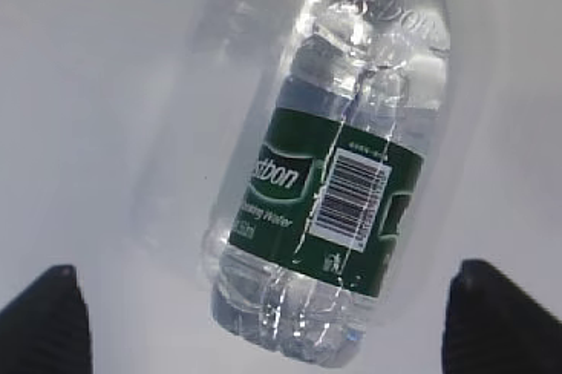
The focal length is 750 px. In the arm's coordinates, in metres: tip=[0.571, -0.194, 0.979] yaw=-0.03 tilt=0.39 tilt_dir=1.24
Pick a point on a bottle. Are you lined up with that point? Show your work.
Bottle: pixel (336, 187)
Spot straight below the gripper: (199, 162)
Offset right in the image ≈ 0.044 m
Offset up in the image ≈ -0.004 m
Image right, in the arm's axes = (cos(yaw), sin(yaw)) = (cos(-0.03), sin(-0.03)) = (1.000, -0.030)
Image up, in the arm's axes = (-sin(yaw), cos(yaw)) = (0.030, 1.000)
Move = offset right × image right + offset up × image up = 0.044 × (1.000, -0.030) + (-0.004) × (0.030, 1.000) = (0.044, -0.005) m
Target = tip + move = (0.571, -0.194) + (0.044, -0.005) = (0.615, -0.199) m
Length of the move = √(0.044² + (-0.005)²) = 0.044 m
Lined up (within 0.02 m)? 0.044 ≥ 0.02, so no
